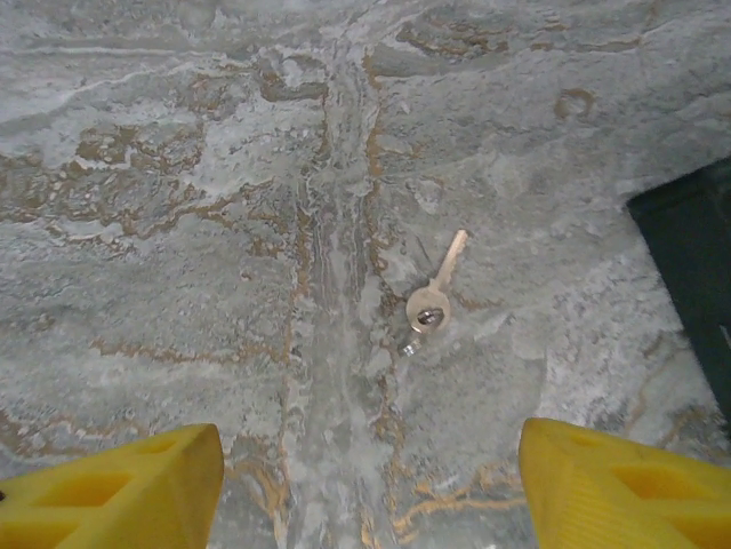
range to the key at column 434, row 292 from gripper tips: 7.6 cm
